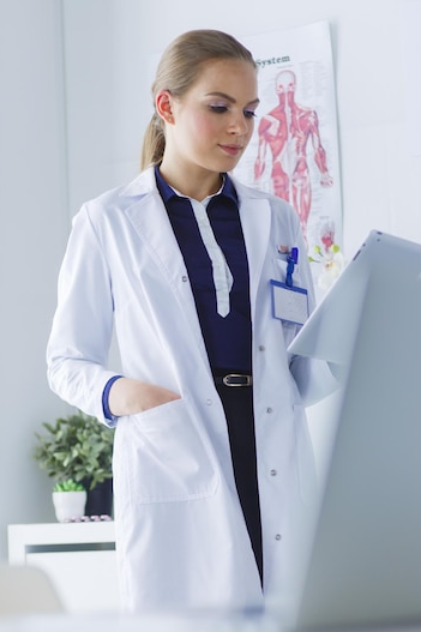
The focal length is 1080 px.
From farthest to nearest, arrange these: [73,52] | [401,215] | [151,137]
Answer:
[73,52]
[401,215]
[151,137]

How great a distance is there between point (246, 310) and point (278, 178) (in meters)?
1.66

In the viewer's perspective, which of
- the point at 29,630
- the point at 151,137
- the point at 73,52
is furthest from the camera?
the point at 73,52

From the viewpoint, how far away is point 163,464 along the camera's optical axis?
1723mm

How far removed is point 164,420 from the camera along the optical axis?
171cm

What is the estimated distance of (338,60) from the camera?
3371mm

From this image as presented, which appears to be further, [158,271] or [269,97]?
[269,97]

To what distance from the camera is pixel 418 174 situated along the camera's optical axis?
10.5ft

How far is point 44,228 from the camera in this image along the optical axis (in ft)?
11.9

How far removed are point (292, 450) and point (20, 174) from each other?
207 centimetres

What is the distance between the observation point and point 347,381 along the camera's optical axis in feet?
1.32

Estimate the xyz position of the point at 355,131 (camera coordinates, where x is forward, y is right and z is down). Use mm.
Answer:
(3327, 446, -568)

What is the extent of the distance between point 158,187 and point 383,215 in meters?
1.42

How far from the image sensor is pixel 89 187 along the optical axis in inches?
147

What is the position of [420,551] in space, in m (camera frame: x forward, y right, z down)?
(0.43, 0.08, 0.09)

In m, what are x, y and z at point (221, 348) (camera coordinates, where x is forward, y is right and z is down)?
(1.79, 0.02, 0.05)

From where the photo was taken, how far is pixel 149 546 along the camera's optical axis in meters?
1.69

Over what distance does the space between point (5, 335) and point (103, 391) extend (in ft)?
5.50

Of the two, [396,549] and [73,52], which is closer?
[396,549]

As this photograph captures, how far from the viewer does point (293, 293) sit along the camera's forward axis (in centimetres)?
189

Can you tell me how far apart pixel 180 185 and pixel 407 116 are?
146cm

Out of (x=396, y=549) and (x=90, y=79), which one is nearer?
(x=396, y=549)

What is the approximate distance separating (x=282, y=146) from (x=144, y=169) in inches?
54.5
